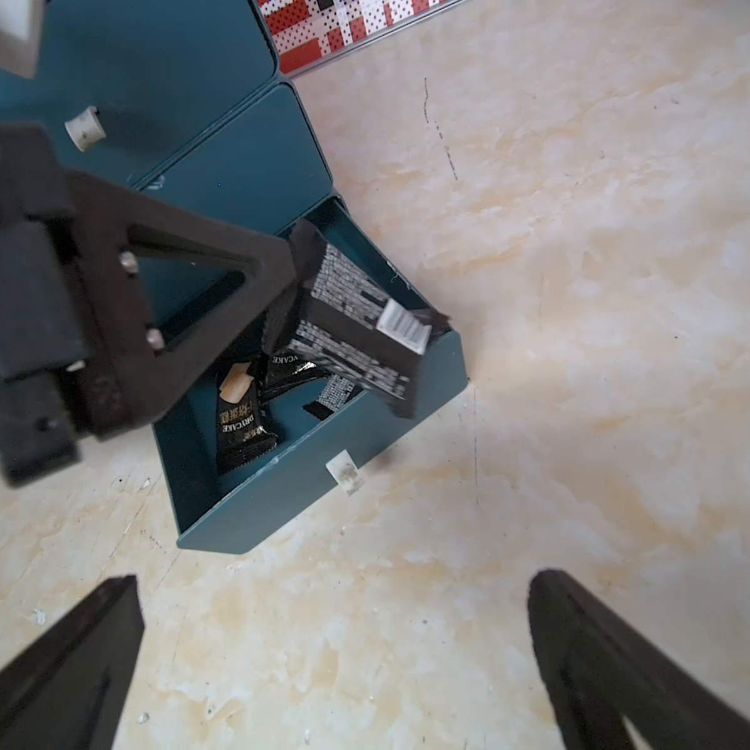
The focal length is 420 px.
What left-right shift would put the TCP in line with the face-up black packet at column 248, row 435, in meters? Probably 0.058m to the left.
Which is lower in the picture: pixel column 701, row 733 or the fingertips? Pixel column 701, row 733 is lower in the picture.
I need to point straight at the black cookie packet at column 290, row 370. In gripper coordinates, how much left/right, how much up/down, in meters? Move 0.030m to the left and 0.049m down.
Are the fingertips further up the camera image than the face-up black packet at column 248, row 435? No.
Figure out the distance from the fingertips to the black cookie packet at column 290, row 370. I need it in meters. It measures 0.217m.
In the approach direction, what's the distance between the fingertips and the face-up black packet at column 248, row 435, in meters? The face-up black packet at column 248, row 435 is 0.181m ahead.
